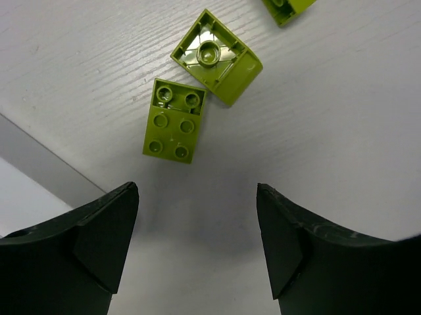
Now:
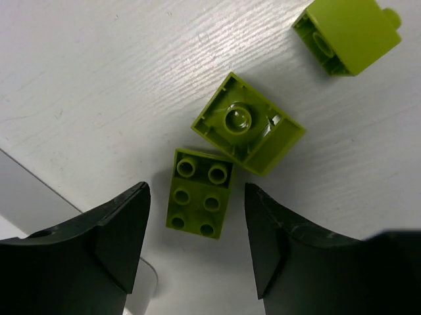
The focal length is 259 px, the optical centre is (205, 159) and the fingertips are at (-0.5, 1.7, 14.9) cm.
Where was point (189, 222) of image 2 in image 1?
[165, 145]
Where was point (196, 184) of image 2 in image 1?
[172, 110]
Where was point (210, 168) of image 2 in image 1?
[186, 94]
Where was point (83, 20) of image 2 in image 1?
out of view
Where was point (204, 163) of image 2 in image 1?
[180, 90]
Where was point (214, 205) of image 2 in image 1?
[188, 127]
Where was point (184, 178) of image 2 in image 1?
[162, 103]
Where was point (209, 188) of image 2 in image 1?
[184, 114]
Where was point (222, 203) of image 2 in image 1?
[195, 126]
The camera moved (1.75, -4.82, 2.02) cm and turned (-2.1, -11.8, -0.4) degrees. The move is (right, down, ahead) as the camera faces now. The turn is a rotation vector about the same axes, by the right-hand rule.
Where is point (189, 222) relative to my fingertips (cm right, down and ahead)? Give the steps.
Same point in image 1: (165, 145)
Lens distortion: small
With the camera's turn undone = (165, 145) rotated by (2.1, 11.8, 0.4) degrees = (219, 136)
Parallax in y = 136 - 222 = -86 px
Pixels from centre = 136 - 159 = -23 px
Depth = (focal length × move down - pixels from centre × move ahead) / parallax = (259 × (-4.82) - (-23) × 2.02) / (-86) = (-1248.38 - (-46.46)) / (-86) = -1201.92 / (-86) = 14.0 cm
Right of the camera = (x - centre x) × depth / focal length = (189 - 205) × 14.0 / 259 = -0.9 cm
Down from the camera = (y - centre y) × depth / focal length = (222 - 159) × 14.0 / 259 = 3.4 cm
Offset = (right, down, depth) - fingertips = (-0.9, 3.4, 14.0) - (-0.5, 1.7, 14.9) = (-0.4, 1.7, -0.9) cm
If I closed now, would that point be between the fingertips? yes
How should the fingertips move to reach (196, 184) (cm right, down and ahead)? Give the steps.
Same point in image 1: (172, 110)
Lens distortion: small
With the camera's turn undone = (172, 110) rotated by (2.1, 11.8, 0.4) degrees = (226, 100)
Parallax in y = 100 - 184 = -84 px
Pixels from centre = 100 - 159 = -59 px
Depth = (focal length × move down - pixels from centre × move ahead) / parallax = (259 × (-4.82) - (-59) × 2.02) / (-84) = (-1248.38 - (-119.18)) / (-84) = -1129.2 / (-84) = 13.4 cm
Right of the camera = (x - centre x) × depth / focal length = (196 - 205) × 13.4 / 259 = -0.5 cm
Down from the camera = (y - centre y) × depth / focal length = (184 - 159) × 13.4 / 259 = 1.3 cm
Offset = (right, down, depth) - fingertips = (-0.5, 1.3, 13.4) - (-0.5, 1.7, 14.9) = (0.0, -0.4, -1.5) cm
If I closed now, would that point be between the fingertips? maybe
